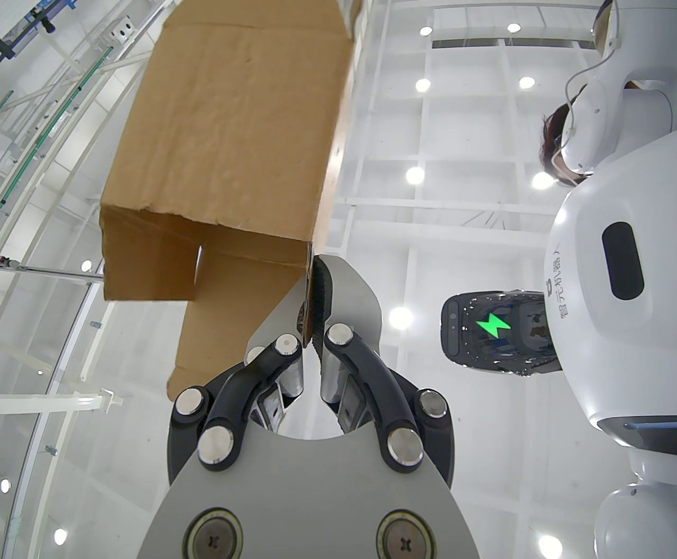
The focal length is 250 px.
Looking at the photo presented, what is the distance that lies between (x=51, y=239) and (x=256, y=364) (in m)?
5.18

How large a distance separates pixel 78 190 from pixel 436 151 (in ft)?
18.11

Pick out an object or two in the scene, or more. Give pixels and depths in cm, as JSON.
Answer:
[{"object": "carton", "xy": [222, 147], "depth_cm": 9.6}]

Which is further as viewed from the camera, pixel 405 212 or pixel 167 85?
pixel 405 212

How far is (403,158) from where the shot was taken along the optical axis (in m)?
3.90

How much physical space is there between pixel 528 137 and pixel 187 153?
4.94 m

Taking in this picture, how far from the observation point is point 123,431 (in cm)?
340.2

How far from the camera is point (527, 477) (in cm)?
282.7

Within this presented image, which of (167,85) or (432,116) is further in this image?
(432,116)

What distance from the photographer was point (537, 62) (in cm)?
357.4

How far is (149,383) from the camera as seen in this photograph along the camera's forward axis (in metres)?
3.51

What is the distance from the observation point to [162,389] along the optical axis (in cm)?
346.5

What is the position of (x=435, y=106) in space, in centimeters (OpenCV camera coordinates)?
(187.1, -271.9, 394.9)

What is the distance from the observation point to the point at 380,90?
14.172 feet

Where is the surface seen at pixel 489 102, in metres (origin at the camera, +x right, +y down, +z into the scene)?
(2.662, -2.669, 3.690)

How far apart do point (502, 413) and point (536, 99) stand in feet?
15.17

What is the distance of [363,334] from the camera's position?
0.297ft

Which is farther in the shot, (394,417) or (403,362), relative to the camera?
(403,362)
